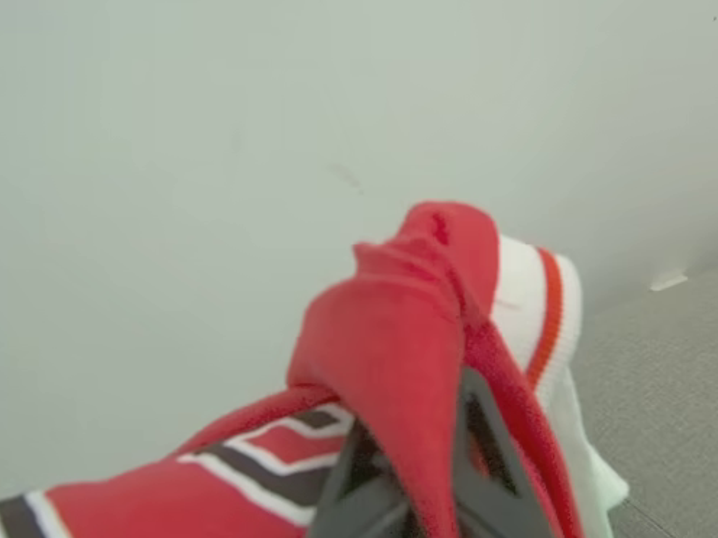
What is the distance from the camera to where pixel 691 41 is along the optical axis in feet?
2.785

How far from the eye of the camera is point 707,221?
40.47 inches

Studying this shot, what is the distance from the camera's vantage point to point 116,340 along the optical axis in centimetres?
62.7

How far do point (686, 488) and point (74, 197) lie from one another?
1.636ft

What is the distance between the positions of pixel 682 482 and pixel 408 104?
41.4 centimetres

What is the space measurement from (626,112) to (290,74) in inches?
17.33

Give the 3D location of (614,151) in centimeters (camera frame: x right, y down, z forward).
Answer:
(31.2, -14.5, 85.7)

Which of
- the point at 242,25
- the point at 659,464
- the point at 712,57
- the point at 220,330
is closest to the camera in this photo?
the point at 659,464

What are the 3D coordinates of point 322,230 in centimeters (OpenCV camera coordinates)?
(-3.5, -3.6, 68.9)

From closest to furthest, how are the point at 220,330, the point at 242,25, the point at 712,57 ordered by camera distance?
the point at 242,25 → the point at 220,330 → the point at 712,57

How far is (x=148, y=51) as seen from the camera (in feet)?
1.805

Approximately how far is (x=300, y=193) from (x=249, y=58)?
12.7 cm

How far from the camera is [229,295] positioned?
66.5 centimetres

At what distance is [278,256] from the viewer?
676mm

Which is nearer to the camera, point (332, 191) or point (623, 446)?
point (623, 446)

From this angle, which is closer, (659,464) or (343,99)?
(659,464)

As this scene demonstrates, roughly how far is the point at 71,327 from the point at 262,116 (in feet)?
0.782

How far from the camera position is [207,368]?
0.685m

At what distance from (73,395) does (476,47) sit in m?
0.494

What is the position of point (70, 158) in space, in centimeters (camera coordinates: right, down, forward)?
(-21.6, -8.2, 55.1)

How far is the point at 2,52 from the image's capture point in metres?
0.504

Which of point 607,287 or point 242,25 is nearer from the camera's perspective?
point 242,25

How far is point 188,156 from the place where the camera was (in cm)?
59.7
